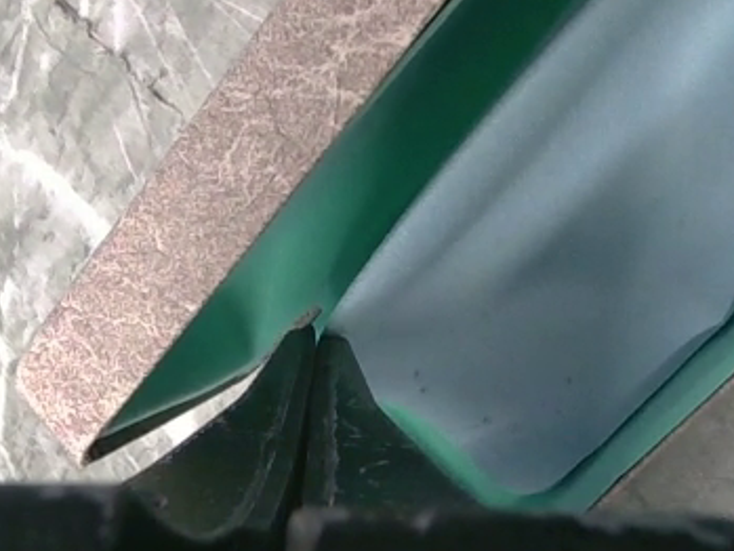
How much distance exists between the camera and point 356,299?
6.44 inches

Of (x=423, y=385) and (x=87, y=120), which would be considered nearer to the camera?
(x=423, y=385)

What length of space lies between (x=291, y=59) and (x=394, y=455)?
1.84 inches

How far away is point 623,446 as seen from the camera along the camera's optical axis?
161 millimetres

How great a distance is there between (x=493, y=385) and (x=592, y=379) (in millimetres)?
19

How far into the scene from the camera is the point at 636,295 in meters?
0.155

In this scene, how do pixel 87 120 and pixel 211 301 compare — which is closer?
pixel 211 301

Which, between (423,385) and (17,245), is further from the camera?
(17,245)

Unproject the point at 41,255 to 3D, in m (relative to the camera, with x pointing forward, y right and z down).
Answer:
(0.211, -0.084, -0.005)

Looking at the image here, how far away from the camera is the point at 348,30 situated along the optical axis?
0.093 metres

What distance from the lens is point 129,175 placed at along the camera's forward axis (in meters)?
0.201

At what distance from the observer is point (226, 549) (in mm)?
44

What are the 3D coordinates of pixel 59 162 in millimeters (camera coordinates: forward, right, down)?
(208, -78, -29)

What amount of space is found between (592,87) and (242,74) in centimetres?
7.5

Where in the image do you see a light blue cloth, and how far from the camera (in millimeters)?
(631,167), 150 millimeters

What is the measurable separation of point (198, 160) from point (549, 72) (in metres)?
0.074

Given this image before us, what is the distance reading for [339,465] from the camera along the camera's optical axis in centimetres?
8.7

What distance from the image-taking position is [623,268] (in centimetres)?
15.4
